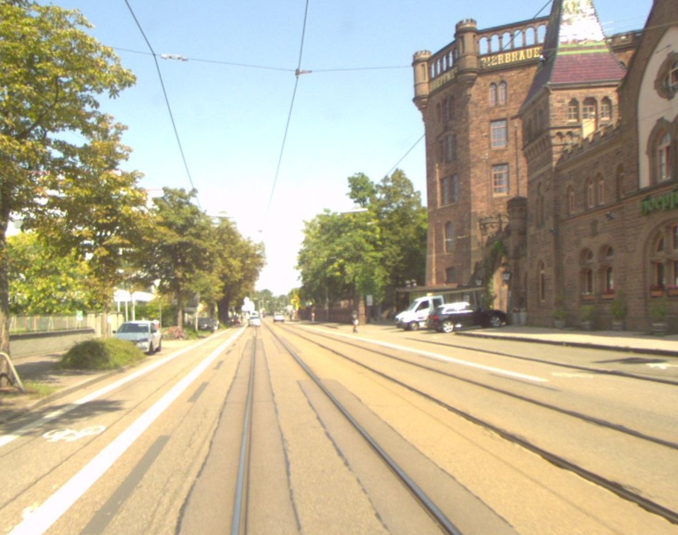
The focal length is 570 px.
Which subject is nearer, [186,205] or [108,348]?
[108,348]

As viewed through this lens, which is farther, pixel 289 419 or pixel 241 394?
pixel 241 394

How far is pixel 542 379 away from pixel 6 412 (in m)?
11.7

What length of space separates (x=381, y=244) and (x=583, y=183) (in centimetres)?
5120

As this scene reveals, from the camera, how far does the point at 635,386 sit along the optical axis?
42.5 feet

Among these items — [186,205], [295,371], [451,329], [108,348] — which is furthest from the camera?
[186,205]

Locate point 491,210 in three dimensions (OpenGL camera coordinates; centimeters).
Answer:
(1114, 417, -4621)

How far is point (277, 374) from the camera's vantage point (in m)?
15.3

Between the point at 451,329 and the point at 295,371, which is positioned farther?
the point at 451,329

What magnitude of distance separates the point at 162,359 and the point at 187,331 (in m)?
15.5

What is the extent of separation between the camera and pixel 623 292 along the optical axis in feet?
82.1

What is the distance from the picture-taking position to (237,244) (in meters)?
69.1

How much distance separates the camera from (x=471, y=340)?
29.0 m

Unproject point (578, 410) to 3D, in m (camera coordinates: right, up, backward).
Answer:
(3.75, -2.33, -9.62)

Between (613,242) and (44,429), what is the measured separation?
2375cm

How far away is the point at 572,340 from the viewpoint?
23.2 metres

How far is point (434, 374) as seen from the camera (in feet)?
48.7

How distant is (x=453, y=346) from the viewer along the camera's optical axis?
2603 cm

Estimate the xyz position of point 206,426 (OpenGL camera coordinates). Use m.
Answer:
(-1.99, -2.36, -8.07)

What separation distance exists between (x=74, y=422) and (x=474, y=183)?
136 feet

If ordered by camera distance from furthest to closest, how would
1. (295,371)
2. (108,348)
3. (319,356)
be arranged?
(319,356) → (108,348) → (295,371)

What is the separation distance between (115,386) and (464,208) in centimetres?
3775

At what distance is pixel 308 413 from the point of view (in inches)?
372
